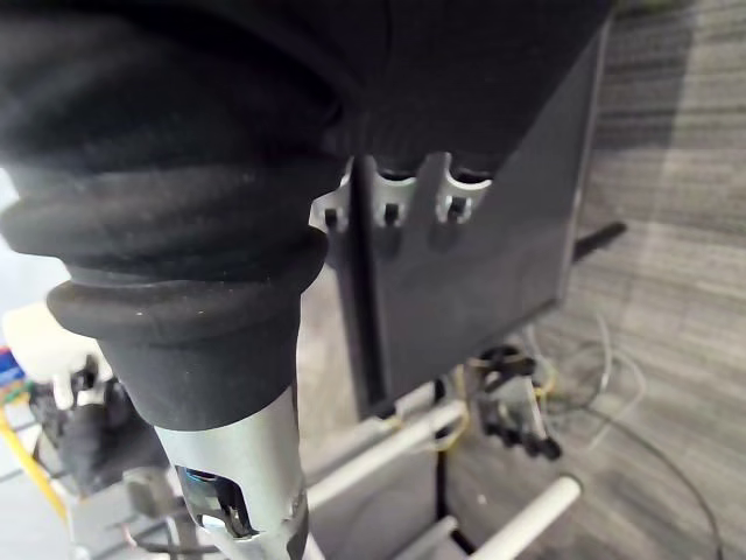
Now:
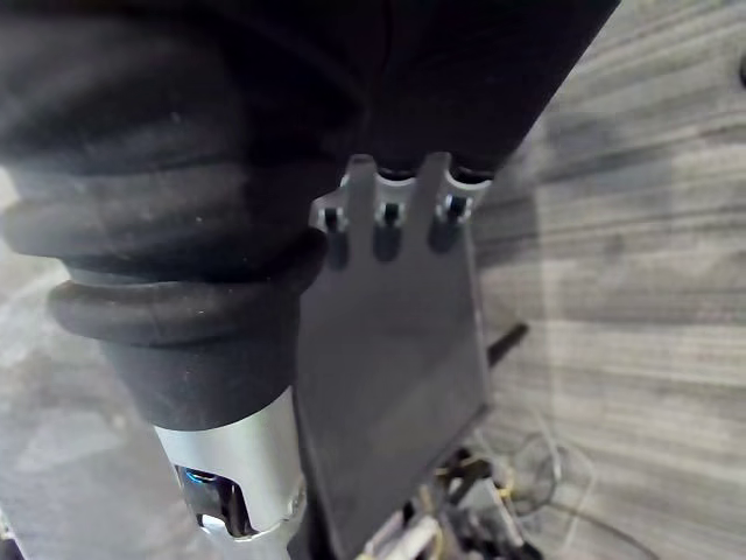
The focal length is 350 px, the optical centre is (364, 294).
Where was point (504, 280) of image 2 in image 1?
[611, 169]
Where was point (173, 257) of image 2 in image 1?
on the gripper
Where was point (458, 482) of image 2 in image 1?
[496, 375]
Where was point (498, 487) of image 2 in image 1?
[535, 385]
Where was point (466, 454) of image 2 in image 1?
[513, 351]
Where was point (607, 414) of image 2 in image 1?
[683, 334]
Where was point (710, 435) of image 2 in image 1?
out of view
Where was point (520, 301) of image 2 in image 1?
[623, 197]
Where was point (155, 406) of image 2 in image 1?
on the gripper
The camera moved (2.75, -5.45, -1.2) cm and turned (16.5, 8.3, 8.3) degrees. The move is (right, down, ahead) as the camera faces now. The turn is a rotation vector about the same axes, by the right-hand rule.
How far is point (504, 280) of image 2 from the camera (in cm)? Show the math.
Same point in image 1: (611, 169)
Lens distortion: small
With the camera's turn undone = (611, 169) rotated by (-16.5, -8.3, -8.3) degrees = (518, 254)
Disparity in y = 254 - 280 = -26 px
Pixels from centre = 254 - 294 = -40 px
Depth = (focal length · move down - pixels from centre · move ahead) / disparity = (350 · (-5.45) - (-40) · (-1.2)) / (-26) = (-1907.5 - 48) / (-26) = -1955.5 / (-26) = 75.2 cm
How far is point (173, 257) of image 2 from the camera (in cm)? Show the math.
Same point in image 1: it moves with the camera, so can't triangulate
Depth by eye ≈ 5.0 cm
